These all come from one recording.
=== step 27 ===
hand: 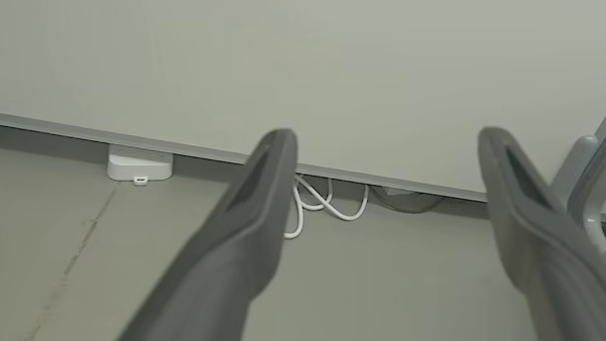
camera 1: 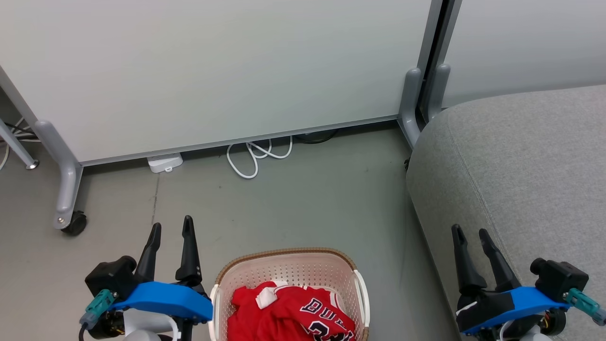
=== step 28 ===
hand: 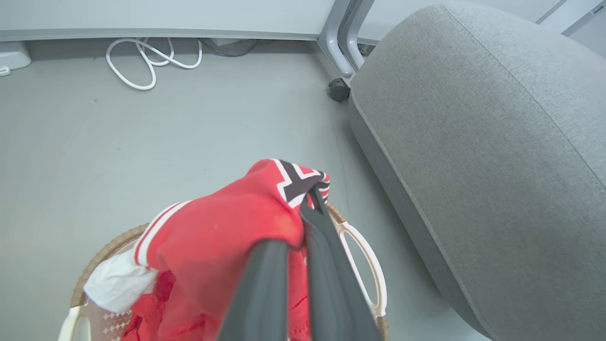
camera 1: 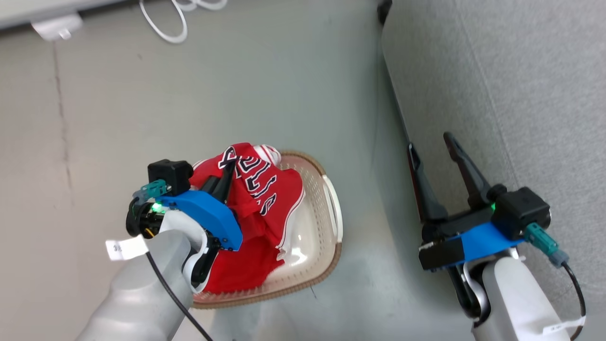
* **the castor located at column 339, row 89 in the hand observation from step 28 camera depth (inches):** 25.2
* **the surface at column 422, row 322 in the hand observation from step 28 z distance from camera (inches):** 17.0
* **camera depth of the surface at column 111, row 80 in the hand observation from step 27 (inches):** 28.9
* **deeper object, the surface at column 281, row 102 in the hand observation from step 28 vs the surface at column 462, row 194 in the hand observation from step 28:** surface at column 281, row 102 in the hand observation from step 28
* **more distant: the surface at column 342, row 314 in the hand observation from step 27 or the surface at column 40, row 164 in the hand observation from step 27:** surface at column 40, row 164 in the hand observation from step 27
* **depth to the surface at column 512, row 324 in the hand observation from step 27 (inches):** 29.5
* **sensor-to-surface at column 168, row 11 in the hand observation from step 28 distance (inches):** 17.3
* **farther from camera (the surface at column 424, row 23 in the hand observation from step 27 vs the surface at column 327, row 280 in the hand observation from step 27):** surface at column 327, row 280 in the hand observation from step 27
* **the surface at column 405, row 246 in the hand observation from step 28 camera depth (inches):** 20.1
